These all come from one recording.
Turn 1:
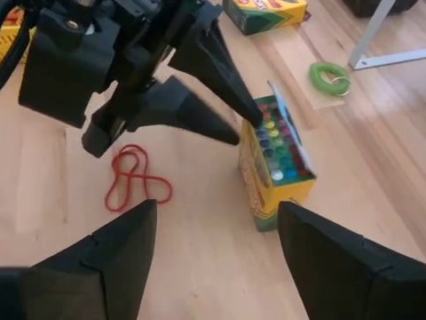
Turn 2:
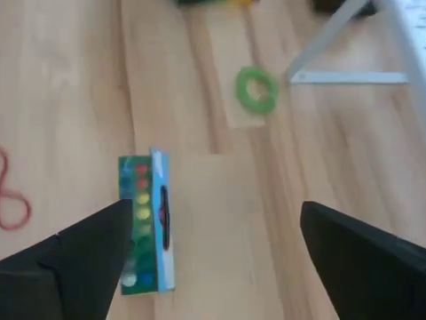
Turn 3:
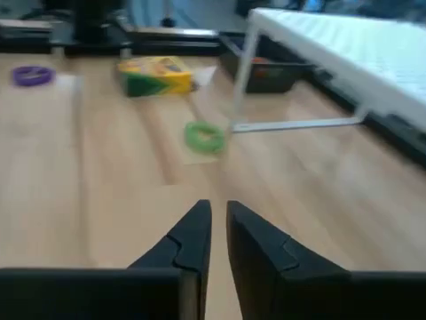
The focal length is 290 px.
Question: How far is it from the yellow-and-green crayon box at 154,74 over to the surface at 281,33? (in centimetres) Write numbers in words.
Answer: Twenty centimetres

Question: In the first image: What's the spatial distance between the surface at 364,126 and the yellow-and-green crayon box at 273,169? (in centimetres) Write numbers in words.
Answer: Twenty centimetres

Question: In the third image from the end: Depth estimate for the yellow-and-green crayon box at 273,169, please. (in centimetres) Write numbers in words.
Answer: Eighteen centimetres

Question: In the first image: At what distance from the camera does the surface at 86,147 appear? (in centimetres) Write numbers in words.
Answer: Twenty-two centimetres

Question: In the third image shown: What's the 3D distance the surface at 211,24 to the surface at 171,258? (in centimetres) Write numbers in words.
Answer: Three hundred ninety-eight centimetres

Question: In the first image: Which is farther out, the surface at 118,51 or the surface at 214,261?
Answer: The surface at 214,261

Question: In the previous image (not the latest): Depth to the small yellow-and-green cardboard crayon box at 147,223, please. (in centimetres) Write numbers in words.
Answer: Fifteen centimetres

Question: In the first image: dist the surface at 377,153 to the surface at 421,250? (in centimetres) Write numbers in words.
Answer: Ten centimetres

